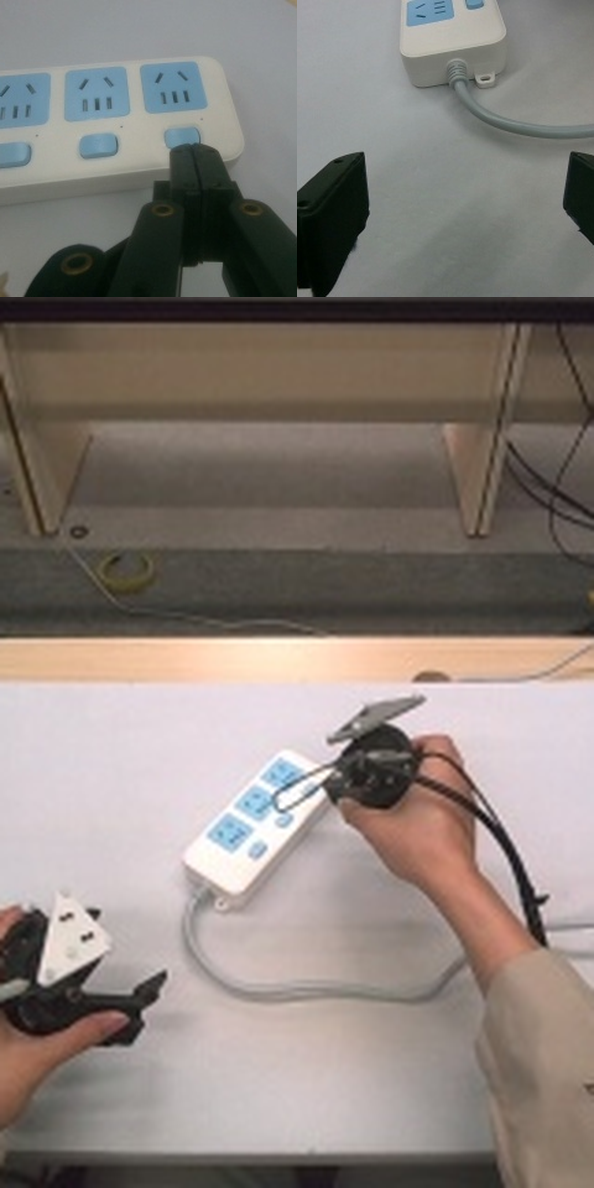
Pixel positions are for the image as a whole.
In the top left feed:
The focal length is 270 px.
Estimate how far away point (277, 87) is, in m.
0.197
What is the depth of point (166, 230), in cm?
6.4
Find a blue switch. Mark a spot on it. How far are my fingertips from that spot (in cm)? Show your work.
Where the fingertips would meet: pixel (189, 164), depth: about 11.2 cm
Blue switch: pixel (182, 135), depth: about 14.0 cm
Ahead = object depth - fingertip depth = 14.0 - 11.2 = 2.8 cm
Right of the fingertips: about -0.1 cm
Down from the fingertips: about -1.3 cm
Distance = sqrt(ahead^2 + right^2 + down^2) = sqrt(2.8^2 + (-0.1)^2 + (-1.3)^2) = 3.1 cm
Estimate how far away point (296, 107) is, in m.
0.190
